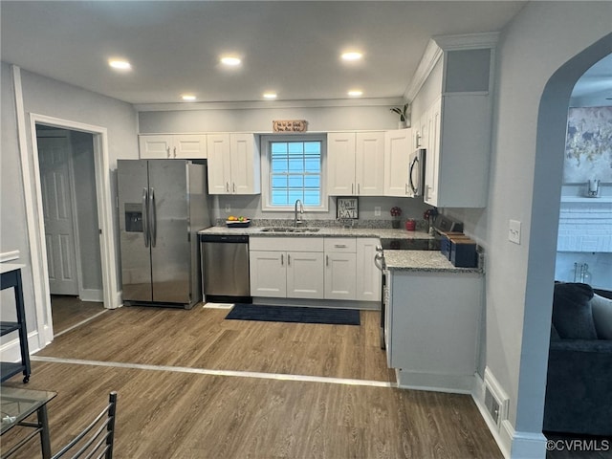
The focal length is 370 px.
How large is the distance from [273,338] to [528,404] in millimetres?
2220

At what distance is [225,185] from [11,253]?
2.33 meters

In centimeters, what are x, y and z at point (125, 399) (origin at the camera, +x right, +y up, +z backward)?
(-128, -120, -261)

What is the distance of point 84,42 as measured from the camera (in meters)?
2.58

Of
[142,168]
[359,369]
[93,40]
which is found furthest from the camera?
[142,168]

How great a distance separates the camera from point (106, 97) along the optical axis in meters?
4.27

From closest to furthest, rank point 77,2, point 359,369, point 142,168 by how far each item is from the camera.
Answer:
1. point 77,2
2. point 359,369
3. point 142,168

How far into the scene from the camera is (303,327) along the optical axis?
390cm

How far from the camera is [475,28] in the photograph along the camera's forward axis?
231 cm

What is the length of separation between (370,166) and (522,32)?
8.19 ft

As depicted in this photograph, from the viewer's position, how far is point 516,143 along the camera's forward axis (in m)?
2.08

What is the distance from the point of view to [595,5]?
1391 millimetres

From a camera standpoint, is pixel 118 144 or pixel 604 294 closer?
pixel 604 294

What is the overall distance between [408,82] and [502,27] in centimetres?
142

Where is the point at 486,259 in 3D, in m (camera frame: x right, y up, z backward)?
(1.24, -0.21, -2.54)

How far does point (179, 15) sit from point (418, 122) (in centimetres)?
234

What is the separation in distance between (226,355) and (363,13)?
283 centimetres

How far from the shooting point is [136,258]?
443cm

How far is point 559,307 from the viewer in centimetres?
214

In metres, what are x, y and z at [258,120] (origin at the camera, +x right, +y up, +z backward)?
(-0.61, 1.41, -4.76)

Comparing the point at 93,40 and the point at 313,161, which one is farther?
the point at 313,161

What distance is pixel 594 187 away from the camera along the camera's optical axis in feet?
12.7

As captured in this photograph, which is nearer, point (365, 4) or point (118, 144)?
point (365, 4)
